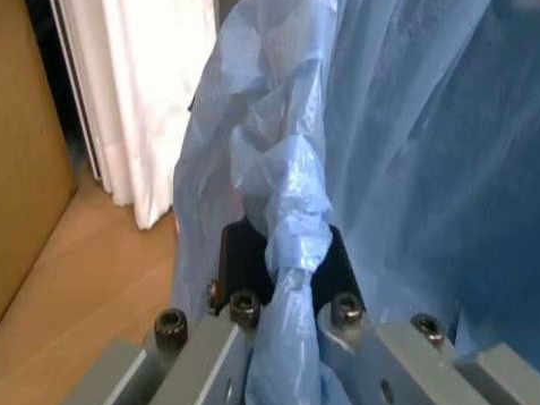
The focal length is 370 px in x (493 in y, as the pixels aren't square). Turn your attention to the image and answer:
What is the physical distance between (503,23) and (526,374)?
159mm

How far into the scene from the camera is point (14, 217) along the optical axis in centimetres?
51.9

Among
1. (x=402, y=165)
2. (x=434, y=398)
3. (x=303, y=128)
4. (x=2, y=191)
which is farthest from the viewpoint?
(x=2, y=191)

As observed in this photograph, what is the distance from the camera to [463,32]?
0.182 metres

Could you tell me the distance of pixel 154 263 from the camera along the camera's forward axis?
579mm

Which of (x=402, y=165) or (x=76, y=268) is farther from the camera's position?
(x=76, y=268)

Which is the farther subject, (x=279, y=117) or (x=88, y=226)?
(x=88, y=226)

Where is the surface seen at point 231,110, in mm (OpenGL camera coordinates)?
(-14, 25, -133)

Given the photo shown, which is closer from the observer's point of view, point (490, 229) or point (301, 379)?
point (301, 379)

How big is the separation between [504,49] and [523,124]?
0.035 metres

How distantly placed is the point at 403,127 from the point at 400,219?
51mm

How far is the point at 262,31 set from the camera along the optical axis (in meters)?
0.133

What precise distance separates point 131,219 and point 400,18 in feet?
1.859

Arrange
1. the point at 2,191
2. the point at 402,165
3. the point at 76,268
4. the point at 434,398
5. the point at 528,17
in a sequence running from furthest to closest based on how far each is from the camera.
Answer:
the point at 76,268
the point at 2,191
the point at 402,165
the point at 528,17
the point at 434,398

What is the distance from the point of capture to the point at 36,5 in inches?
22.05

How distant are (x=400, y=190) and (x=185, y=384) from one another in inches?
7.41

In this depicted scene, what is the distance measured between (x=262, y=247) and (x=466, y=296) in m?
0.191

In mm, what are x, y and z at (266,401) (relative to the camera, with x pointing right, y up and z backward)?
(-1, -34, -83)

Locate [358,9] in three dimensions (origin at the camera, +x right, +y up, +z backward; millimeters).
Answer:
(37, 61, -159)

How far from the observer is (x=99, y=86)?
1.797 ft

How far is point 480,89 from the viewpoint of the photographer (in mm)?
205

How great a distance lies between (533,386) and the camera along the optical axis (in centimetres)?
7.2

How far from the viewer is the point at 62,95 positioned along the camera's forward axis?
25.40 inches
